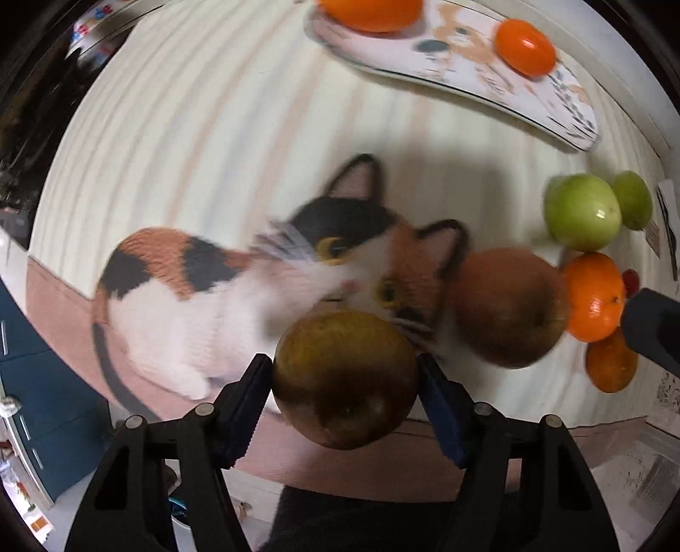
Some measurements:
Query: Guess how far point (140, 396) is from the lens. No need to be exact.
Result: 143 millimetres
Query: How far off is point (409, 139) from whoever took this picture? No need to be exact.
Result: 140 millimetres
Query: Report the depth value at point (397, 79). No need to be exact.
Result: 138 millimetres
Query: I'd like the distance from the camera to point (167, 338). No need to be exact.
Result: 142 millimetres
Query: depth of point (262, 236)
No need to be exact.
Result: 141 millimetres
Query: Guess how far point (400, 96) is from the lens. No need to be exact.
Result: 140 millimetres
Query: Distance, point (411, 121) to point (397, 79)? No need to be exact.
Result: 41 millimetres
